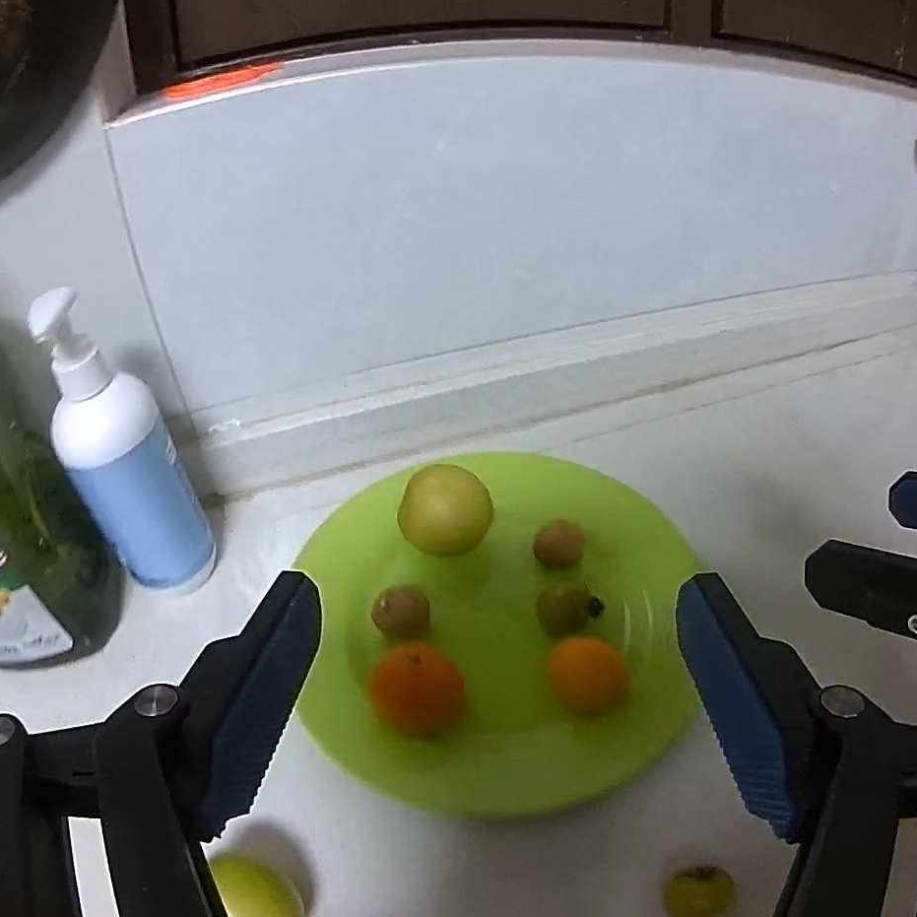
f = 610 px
required jaw opening for the big yellow-green fruit at column 447, row 512: 1.9 in
depth to the green plate at column 518, row 753: 9.4 in
the big yellow-green fruit at column 447, row 512 depth estimate: 12.3 in
